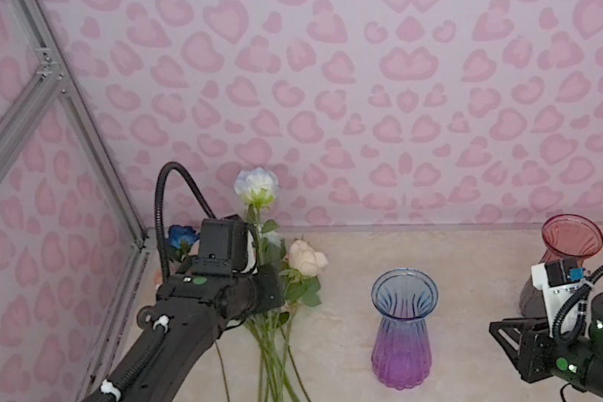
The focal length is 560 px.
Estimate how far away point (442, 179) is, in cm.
117.1
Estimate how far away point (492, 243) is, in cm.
121.0
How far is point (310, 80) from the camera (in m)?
1.006
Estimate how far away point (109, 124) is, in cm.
106.1
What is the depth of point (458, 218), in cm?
126.1
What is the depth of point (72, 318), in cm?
104.8
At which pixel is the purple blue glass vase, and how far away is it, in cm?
(404, 299), 89.5 cm
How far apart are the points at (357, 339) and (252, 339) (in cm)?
19.6
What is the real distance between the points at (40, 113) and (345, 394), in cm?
67.2
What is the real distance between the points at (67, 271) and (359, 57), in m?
0.655
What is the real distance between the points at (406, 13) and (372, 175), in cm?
33.4
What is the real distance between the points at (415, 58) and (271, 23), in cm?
25.1
